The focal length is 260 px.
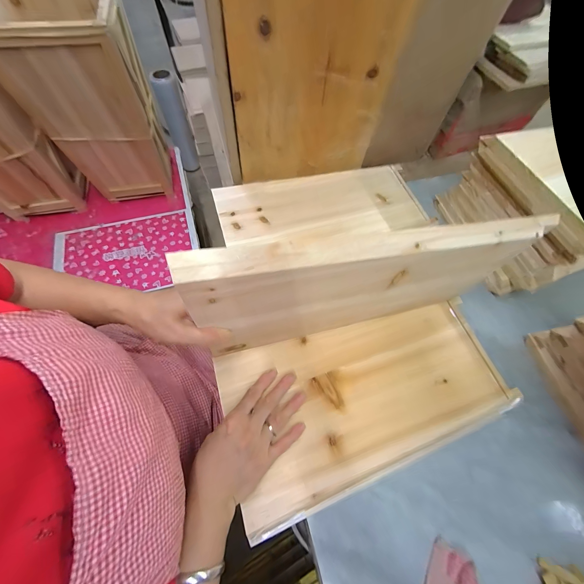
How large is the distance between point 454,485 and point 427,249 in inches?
13.39

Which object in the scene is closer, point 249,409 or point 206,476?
point 206,476

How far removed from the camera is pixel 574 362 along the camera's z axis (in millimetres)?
404

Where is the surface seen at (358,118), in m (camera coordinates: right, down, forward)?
(0.129, -0.339, 0.508)

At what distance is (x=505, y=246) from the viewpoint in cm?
32.4

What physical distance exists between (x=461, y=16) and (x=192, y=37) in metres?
1.123

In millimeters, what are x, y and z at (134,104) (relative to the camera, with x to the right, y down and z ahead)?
(-385, -457, 637)

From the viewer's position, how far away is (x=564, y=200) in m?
0.373

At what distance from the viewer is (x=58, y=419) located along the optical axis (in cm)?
17.4

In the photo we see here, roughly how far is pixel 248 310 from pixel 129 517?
192mm

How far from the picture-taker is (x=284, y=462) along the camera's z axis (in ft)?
1.153

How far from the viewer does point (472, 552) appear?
334 mm

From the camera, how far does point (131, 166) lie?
2.539 feet

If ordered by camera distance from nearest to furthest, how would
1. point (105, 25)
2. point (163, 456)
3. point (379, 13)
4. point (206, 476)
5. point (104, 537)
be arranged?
point (104, 537)
point (163, 456)
point (206, 476)
point (379, 13)
point (105, 25)

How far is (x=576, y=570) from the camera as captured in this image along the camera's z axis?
0.318m

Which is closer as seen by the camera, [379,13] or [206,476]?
[206,476]

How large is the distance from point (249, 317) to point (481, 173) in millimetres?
502

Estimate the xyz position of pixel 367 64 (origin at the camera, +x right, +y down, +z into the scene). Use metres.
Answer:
(0.125, -0.378, 0.434)

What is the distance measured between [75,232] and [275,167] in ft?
2.277

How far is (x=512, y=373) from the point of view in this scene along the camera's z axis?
1.483ft

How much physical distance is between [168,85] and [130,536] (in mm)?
1496

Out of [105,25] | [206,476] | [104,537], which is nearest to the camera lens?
[104,537]

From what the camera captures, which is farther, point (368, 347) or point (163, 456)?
point (368, 347)
